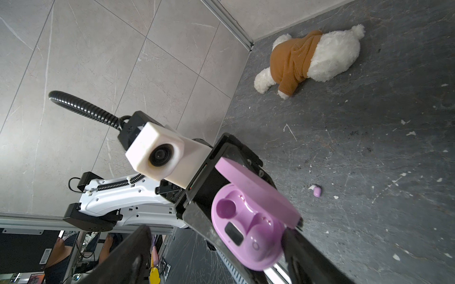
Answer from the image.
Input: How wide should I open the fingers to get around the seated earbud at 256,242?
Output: around 1.6cm
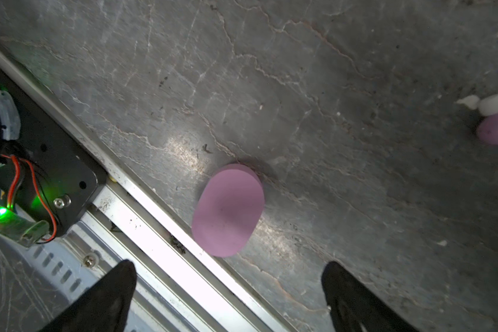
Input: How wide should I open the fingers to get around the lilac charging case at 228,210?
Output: around 4.0cm
